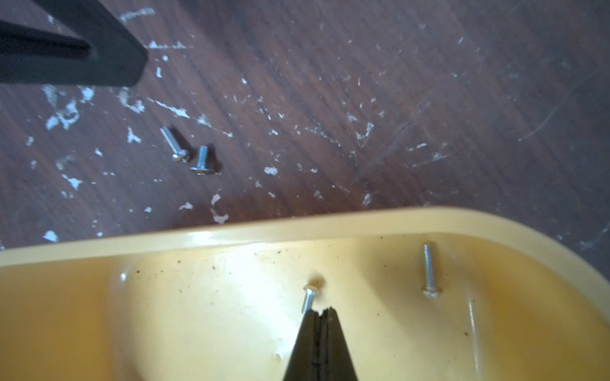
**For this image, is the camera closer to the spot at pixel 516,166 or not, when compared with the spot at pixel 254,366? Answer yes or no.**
Yes

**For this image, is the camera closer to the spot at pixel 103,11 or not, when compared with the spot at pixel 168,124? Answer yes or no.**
Yes

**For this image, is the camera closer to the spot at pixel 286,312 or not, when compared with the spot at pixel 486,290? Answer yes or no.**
No

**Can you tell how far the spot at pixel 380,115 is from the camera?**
~11.9 cm

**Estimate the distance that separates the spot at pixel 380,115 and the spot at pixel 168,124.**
~12.4 cm

